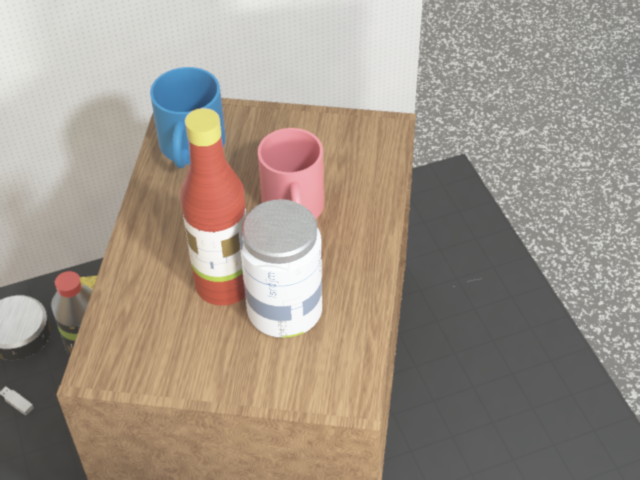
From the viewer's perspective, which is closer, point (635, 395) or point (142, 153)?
point (142, 153)

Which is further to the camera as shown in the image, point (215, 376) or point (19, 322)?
point (19, 322)

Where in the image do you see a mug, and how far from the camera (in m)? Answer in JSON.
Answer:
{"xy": [292, 158], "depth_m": 1.197}

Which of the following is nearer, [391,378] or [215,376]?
[215,376]

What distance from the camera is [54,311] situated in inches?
53.29

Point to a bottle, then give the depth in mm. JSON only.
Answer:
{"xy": [212, 213], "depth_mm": 1011}

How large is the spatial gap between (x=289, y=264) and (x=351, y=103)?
81.7cm

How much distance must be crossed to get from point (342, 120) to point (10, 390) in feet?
1.778

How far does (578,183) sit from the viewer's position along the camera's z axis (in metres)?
2.525

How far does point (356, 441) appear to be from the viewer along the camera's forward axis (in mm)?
1042

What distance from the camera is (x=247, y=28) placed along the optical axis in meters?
1.590

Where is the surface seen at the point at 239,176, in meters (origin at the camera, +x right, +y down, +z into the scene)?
(-0.091, -0.071, 1.234)

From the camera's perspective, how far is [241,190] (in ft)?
3.366

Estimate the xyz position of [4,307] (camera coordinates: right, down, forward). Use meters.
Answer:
(-0.413, 0.088, 1.436)

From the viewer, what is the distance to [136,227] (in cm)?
118.7

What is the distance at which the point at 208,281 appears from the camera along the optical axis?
1.090m

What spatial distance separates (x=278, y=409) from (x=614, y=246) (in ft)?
5.033

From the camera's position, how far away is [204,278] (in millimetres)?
1089

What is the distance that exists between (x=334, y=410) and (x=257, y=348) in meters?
0.104
